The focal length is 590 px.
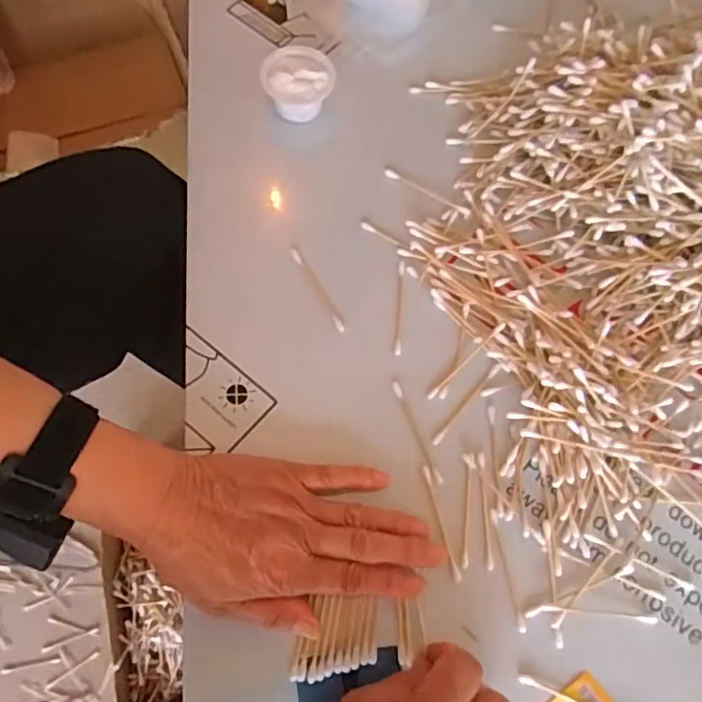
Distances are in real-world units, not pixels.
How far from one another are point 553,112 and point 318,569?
13.40 inches

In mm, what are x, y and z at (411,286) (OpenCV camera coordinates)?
(42, -44, 420)

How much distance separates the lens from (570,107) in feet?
1.364

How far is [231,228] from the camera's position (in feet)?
1.393

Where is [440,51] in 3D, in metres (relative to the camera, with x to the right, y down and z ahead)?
(0.071, -0.238, 0.499)

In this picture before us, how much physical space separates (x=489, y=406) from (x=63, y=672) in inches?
25.75

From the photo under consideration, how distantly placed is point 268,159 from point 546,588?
357 mm

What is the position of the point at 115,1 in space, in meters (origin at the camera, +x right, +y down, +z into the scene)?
(-0.403, -0.592, 1.060)

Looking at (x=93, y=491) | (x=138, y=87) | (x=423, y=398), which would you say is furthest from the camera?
(x=138, y=87)

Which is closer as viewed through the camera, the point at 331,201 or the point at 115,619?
the point at 331,201

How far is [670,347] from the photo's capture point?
39.4cm

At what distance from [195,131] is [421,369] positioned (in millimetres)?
250

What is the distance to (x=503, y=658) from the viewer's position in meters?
0.327

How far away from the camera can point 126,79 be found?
1.177 m

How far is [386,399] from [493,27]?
34.0 cm

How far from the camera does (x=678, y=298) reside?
1.304 feet

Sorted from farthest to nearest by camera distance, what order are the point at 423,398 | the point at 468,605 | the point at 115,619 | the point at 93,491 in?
1. the point at 115,619
2. the point at 423,398
3. the point at 468,605
4. the point at 93,491

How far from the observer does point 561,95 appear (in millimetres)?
418

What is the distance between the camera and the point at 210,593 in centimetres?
30.8

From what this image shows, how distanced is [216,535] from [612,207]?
0.336 metres

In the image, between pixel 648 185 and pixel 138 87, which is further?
pixel 138 87

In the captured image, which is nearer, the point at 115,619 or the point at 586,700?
the point at 586,700

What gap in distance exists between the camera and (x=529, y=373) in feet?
1.274
